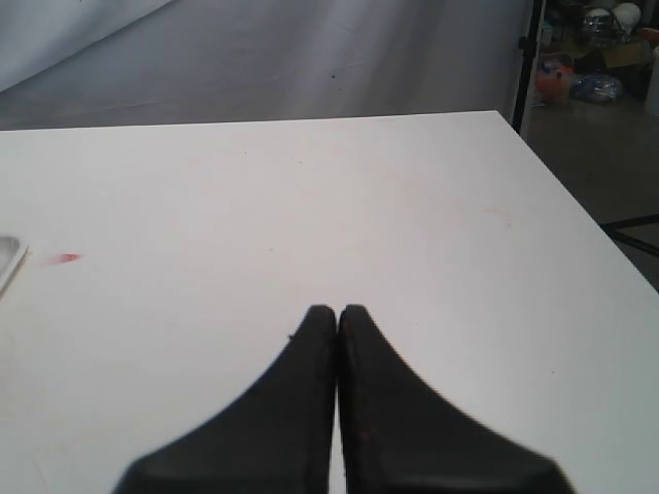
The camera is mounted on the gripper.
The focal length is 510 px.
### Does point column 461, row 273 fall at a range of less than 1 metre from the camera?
yes

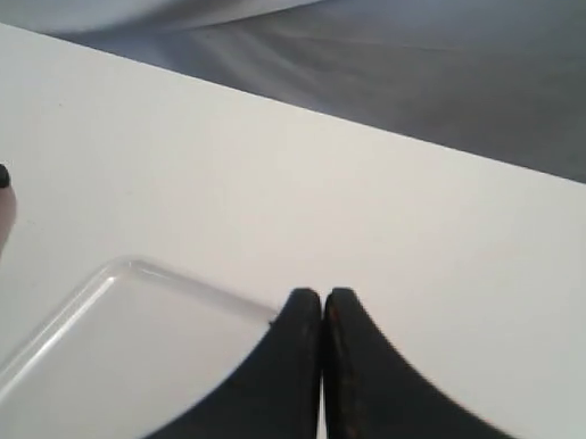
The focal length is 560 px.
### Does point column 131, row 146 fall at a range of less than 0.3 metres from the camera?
no

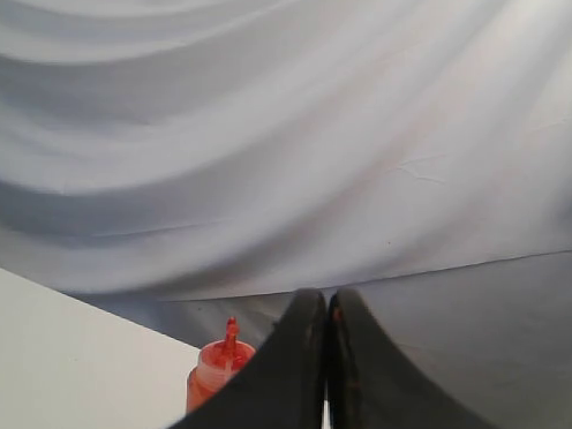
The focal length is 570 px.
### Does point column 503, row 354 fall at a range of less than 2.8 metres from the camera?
yes

